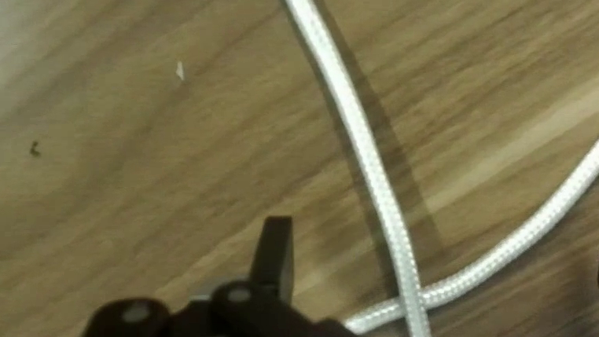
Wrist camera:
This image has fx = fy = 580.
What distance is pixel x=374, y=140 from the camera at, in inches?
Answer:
6.7 in
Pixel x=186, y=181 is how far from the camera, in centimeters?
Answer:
17.5 cm
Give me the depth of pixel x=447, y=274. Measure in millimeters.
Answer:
178 mm
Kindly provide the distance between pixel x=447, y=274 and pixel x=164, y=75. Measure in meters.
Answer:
0.105 m
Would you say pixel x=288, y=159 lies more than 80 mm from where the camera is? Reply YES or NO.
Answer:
YES
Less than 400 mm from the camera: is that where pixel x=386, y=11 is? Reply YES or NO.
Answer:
YES
